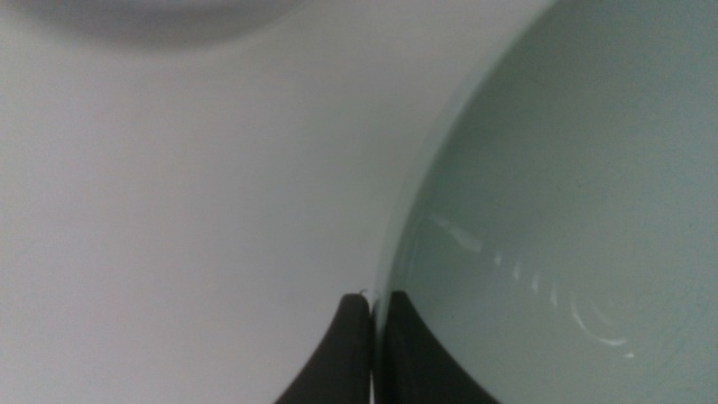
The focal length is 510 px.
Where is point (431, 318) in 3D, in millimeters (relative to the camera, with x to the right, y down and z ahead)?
(19, 32, 145)

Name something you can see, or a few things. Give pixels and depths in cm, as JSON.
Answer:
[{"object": "grey-blue bowl", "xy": [157, 17], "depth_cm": 19.7}, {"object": "mint green bowl", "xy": [561, 192], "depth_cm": 14.4}]

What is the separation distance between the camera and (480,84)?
9.00 inches

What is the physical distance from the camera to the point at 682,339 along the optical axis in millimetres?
157

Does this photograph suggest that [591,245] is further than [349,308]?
Yes

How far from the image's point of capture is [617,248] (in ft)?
0.49

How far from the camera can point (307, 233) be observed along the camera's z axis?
219 mm

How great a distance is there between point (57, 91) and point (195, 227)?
0.234ft

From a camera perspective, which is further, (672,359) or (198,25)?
(198,25)

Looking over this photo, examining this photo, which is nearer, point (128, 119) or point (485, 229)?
point (485, 229)

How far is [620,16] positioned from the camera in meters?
0.14

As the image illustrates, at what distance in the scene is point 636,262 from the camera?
150mm

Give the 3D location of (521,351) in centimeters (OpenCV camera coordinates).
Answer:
(4.6, 4.3, 15.0)

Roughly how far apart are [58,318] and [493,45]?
8.43 inches

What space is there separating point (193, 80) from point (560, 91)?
138 millimetres

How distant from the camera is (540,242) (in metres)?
0.15

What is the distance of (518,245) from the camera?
0.476ft

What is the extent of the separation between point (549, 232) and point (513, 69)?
0.05 metres
